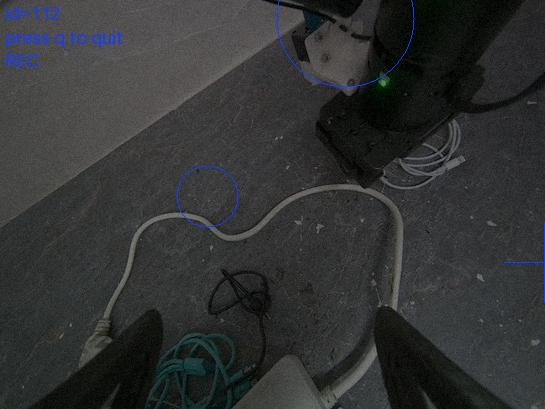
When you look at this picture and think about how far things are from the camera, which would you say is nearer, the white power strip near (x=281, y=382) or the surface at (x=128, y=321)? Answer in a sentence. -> That would be the white power strip near (x=281, y=382).
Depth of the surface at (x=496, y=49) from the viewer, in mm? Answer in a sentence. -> The camera is 294 mm from the surface at (x=496, y=49).
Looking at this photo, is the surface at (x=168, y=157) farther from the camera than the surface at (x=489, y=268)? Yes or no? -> yes
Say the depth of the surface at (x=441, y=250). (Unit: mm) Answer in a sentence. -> It's roughly 218 mm from the lens.
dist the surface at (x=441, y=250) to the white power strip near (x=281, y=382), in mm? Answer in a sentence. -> They're about 179 mm apart.
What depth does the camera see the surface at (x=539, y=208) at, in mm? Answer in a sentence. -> That's 210 mm.
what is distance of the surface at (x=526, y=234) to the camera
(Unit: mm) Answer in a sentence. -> That's 205 mm.
